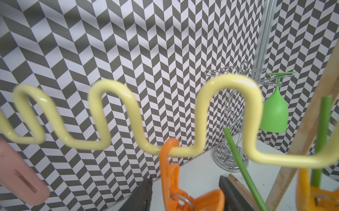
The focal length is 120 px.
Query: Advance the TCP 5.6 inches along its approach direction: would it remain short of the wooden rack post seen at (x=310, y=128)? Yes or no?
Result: no
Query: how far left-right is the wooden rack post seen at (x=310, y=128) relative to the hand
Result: right 0.23 meters
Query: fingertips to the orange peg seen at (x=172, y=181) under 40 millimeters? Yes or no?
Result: yes
